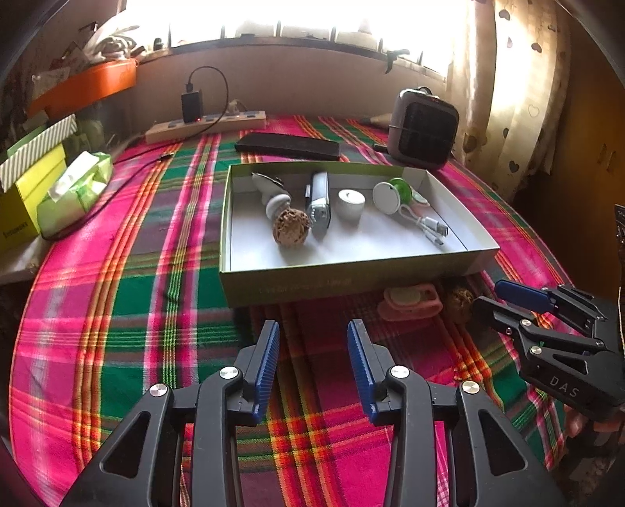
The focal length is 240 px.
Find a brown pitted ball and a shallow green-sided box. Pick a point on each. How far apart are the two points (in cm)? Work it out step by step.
Brown pitted ball: at (291, 226), depth ~ 17.4 cm
Shallow green-sided box: at (281, 275), depth ~ 13.5 cm
Offset in the image plane ~ 3.4 cm
Depth offset = 17.4 - 13.5 = 3.9 cm
Distance = sqrt(offset in the image plane**2 + depth offset**2) = sqrt(3.4**2 + 3.9**2) = 5.2 cm
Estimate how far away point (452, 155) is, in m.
0.476
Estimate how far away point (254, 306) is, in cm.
15.7
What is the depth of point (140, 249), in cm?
17.8
